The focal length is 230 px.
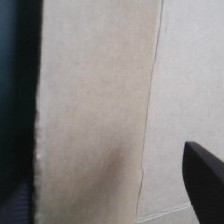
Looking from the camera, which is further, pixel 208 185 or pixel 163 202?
pixel 163 202

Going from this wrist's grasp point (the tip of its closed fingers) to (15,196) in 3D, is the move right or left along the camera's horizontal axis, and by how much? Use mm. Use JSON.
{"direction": "left", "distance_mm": 35}

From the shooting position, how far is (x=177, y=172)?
21.9cm

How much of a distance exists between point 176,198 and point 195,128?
6.9 centimetres

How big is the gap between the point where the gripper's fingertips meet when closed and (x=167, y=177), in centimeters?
10.9

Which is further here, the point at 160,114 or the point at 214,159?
the point at 160,114

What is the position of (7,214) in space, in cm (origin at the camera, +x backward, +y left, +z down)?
(-7.1, 3.1, 3.0)

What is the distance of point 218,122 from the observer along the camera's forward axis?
23.2 centimetres

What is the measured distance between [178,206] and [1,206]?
0.642 feet

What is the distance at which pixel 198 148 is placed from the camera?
109 millimetres

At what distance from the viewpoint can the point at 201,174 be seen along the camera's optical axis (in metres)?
0.097

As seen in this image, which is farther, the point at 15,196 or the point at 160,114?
the point at 160,114

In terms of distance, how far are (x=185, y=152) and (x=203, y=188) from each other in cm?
2.2

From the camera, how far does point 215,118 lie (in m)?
0.229

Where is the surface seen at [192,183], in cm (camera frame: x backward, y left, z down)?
(-10.7, -3.7, 3.3)

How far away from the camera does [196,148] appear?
109 mm

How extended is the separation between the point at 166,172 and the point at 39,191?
14.1 cm

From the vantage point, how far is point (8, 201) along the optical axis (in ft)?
0.239

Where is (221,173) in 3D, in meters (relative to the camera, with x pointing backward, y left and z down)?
(-0.085, -0.040, 0.023)

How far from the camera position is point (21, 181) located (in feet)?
0.279

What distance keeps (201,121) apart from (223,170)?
0.141 m

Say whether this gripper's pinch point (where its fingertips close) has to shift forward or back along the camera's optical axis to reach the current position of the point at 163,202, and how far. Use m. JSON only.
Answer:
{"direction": "forward", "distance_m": 0.096}

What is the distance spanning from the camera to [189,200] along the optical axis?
0.234 m

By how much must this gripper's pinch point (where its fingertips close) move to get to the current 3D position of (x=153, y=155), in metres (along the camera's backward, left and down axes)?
(-0.079, -0.031, 0.012)
